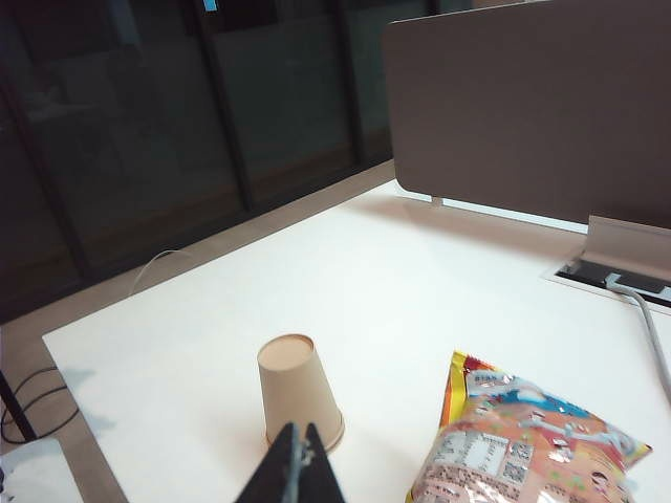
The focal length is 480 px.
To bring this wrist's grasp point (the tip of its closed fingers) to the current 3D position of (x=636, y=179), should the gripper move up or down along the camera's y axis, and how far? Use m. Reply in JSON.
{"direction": "up", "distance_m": 0.132}

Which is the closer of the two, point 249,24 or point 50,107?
point 50,107

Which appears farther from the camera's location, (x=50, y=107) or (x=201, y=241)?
(x=201, y=241)

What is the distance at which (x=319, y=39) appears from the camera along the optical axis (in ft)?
10.732

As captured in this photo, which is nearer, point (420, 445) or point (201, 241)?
point (420, 445)

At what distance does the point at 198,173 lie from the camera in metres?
2.993

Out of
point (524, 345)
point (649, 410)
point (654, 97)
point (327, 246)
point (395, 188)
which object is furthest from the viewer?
point (395, 188)

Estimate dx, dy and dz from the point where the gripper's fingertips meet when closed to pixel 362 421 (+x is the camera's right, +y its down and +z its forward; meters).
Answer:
(0.029, 0.134, 0.379)

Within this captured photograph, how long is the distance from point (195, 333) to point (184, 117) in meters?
2.466

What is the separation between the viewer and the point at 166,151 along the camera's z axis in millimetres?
2837

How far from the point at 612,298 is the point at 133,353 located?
626 mm

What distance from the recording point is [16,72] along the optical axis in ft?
7.517

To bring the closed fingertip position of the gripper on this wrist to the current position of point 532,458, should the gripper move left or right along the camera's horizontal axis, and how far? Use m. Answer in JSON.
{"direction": "right", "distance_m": 0.122}

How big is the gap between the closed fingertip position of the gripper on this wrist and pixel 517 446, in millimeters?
244

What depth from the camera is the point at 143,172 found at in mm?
2785

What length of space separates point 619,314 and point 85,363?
0.682 meters

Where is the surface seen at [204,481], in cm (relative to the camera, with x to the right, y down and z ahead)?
(-12.5, 21.3, 44.0)

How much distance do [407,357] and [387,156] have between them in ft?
11.260

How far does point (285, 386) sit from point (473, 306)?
308mm

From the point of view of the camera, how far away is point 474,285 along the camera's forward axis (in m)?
0.671

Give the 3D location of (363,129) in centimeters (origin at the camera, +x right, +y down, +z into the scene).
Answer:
(16.5, -91.6, 362.2)

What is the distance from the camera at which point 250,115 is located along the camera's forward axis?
3.093 metres

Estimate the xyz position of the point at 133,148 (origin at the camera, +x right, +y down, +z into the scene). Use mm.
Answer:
(-1179, -577, 2717)

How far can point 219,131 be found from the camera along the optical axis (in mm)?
3002

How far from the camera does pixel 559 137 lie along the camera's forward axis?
2.307ft

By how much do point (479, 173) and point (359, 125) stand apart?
2847 millimetres

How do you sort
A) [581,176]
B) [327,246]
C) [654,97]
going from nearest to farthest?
[654,97] → [581,176] → [327,246]
